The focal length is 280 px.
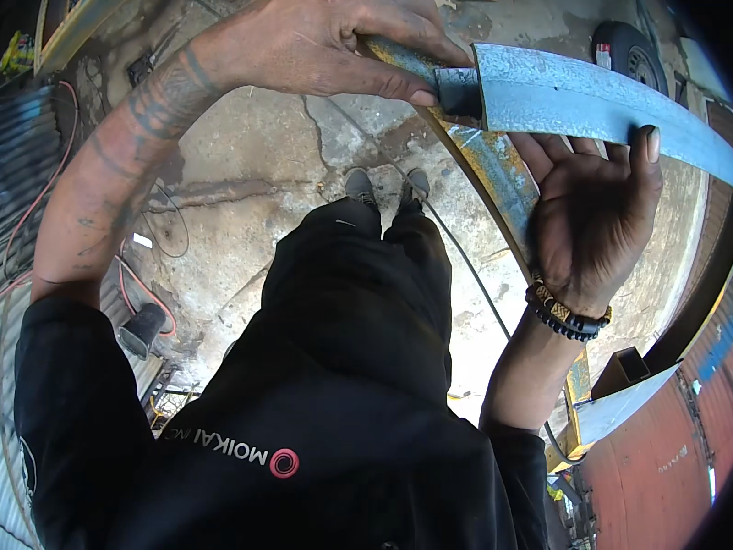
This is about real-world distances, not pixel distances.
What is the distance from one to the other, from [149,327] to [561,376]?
1810mm

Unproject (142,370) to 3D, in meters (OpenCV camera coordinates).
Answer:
(-1.547, 0.659, 1.420)

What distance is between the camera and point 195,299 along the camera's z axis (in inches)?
55.26

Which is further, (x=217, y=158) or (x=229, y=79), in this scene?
(x=217, y=158)

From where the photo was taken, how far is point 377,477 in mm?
152

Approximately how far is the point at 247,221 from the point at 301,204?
269mm

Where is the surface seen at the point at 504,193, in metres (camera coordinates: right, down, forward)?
(0.098, -0.058, 0.177)

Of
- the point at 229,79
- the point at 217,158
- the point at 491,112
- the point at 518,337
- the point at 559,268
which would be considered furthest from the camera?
the point at 217,158

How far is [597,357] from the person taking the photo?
1.59 meters

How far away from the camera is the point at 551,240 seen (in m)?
0.16

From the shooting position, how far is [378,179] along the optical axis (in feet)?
3.59

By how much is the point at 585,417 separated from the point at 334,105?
1155 mm

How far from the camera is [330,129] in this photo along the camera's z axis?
3.118 ft

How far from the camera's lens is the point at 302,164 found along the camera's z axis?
41.25 inches

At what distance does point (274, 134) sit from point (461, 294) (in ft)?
3.76

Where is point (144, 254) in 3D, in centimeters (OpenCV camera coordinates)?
(-125.7, -13.5, 123.9)

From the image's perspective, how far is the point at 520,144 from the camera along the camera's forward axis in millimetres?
157

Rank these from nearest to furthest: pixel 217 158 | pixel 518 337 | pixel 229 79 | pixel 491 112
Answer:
pixel 491 112, pixel 229 79, pixel 518 337, pixel 217 158

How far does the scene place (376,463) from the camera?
0.16 metres

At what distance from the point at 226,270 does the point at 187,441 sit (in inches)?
53.46

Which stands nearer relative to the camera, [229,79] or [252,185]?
[229,79]

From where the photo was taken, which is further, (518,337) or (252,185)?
(252,185)

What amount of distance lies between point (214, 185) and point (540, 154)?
4.146 ft
